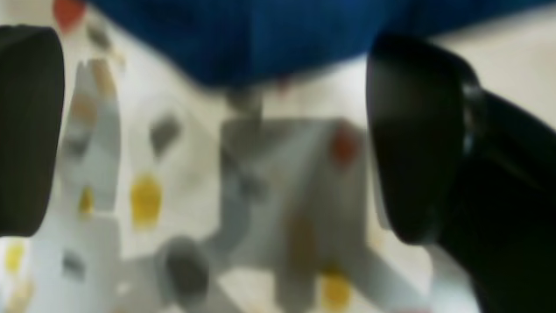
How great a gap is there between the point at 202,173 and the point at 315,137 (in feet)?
0.100

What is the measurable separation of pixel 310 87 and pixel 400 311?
5.6 cm

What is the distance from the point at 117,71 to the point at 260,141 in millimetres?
43

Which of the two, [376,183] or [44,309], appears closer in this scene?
[376,183]

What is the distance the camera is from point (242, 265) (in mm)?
126

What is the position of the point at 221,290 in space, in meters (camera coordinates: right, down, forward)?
(-0.015, 0.035, 0.129)

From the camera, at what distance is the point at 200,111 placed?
120 mm

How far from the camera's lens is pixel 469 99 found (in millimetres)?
72

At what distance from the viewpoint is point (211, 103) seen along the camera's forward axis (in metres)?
0.119

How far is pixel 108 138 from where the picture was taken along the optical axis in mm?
127

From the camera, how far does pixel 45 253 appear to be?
0.138 meters

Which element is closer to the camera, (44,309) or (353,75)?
(353,75)

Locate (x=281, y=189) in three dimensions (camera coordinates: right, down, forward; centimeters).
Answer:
(0.0, 0.8, 12.0)

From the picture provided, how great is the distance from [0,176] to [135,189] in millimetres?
57

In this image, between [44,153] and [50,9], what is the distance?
0.059 m

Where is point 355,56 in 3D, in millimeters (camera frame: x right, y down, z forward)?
(17, -23, 110)

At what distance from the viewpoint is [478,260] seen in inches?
3.01

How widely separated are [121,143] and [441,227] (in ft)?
0.270

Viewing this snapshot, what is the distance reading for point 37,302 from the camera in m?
0.142

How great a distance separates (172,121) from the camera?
12.2 centimetres
